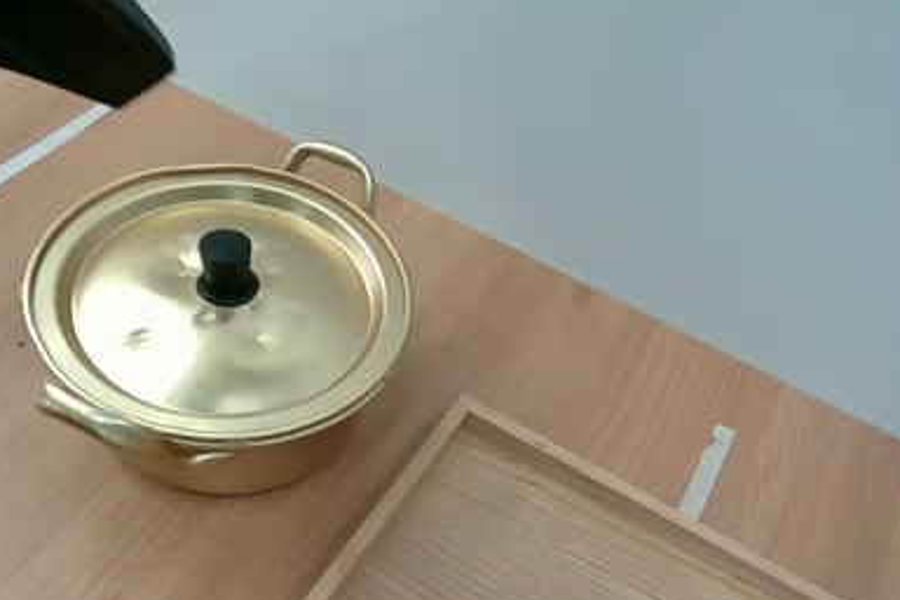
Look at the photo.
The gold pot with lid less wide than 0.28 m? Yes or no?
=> yes
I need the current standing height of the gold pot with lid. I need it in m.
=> ~0.102 m
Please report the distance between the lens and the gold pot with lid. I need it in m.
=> ~0.397 m
